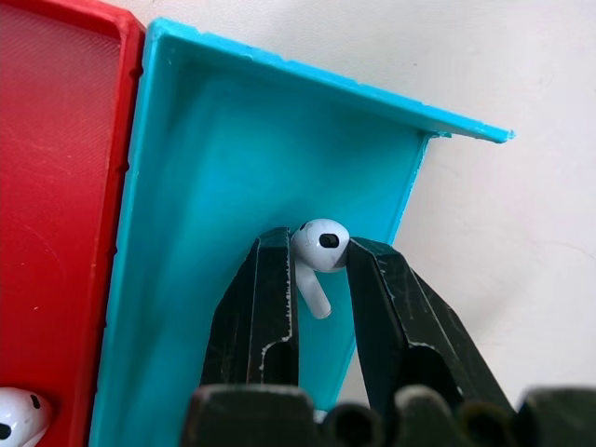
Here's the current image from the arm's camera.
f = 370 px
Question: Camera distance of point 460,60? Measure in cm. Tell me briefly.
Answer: Relative to the camera, point 460,60 sits at a depth of 11.4 centimeters.

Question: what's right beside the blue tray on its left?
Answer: a red tray

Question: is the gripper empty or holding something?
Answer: it has a white earbud between its fingers.

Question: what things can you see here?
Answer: white earbuds, a red tray, a blue tray, black gripper fingers

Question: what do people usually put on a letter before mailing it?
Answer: a postage stamp

